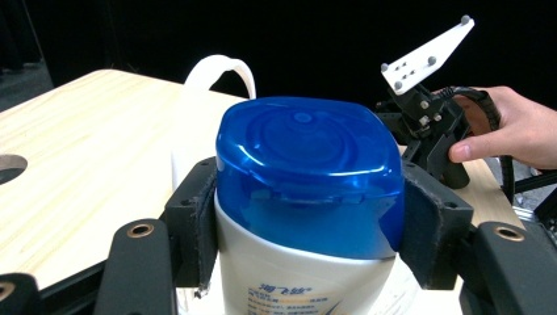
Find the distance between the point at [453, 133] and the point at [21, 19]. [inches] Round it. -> roughly 91 in
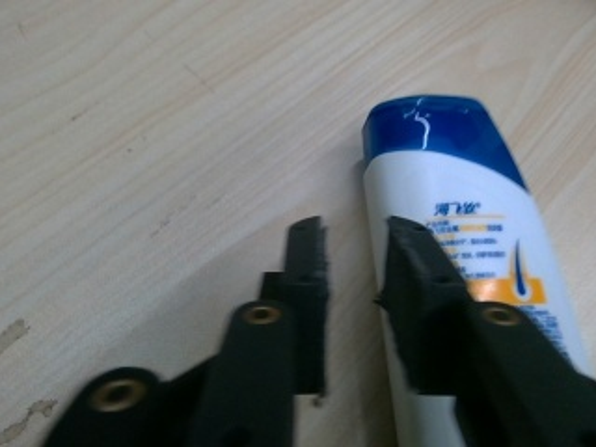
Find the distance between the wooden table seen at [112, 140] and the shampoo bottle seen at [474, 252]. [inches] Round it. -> roughly 5 in
